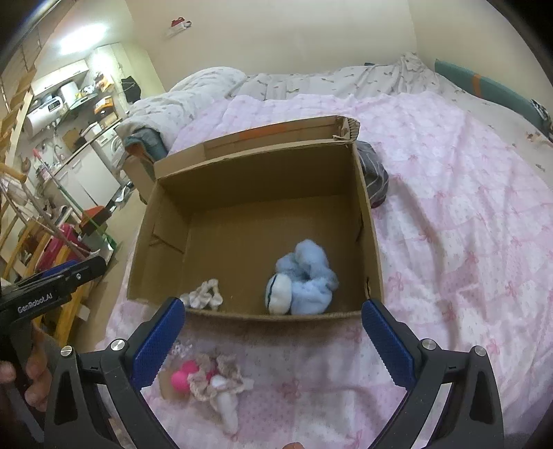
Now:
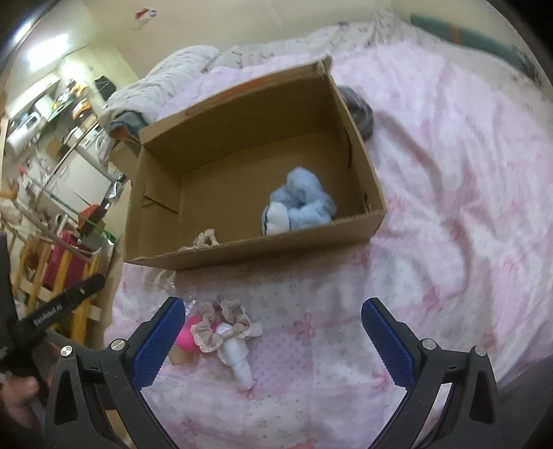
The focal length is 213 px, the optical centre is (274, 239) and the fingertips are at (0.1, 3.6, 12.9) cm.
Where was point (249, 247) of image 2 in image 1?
[250, 320]
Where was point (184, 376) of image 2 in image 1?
[174, 410]
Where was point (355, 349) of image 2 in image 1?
[334, 413]
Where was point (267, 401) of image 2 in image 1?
[249, 445]
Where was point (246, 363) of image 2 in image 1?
[234, 413]
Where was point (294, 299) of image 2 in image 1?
[286, 364]
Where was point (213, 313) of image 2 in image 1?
[209, 364]
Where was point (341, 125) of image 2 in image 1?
[356, 200]
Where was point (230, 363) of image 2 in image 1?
[221, 411]
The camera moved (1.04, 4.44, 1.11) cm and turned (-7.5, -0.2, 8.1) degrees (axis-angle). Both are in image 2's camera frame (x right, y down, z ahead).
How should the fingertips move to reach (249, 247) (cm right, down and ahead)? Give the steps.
In image 1: (250, 320)
Lens distortion: too large to triangulate
Estimated depth ≈ 18.7 cm
Right of the camera = (x - centre x) × depth / focal length = (249 - 274) × 18.7 / 213 = -2.2 cm
Down from the camera = (y - centre y) × depth / focal length = (247 - 239) × 18.7 / 213 = 0.7 cm
Offset = (right, down, depth) - fingertips = (-2.2, 0.7, 18.7) - (0.1, 3.6, 12.9) = (-2.3, -2.9, 5.8) cm
Between the fingers? no
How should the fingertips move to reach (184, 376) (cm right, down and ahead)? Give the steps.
In image 1: (174, 410)
Lens distortion: too large to triangulate
Estimated depth ≈ 19.7 cm
Right of the camera ≈ -10.7 cm
Down from the camera ≈ 16.2 cm
Offset = (right, down, depth) - fingertips = (-10.7, 16.2, 19.7) - (0.1, 3.6, 12.9) = (-10.8, 12.6, 6.8) cm
Between the fingers? no
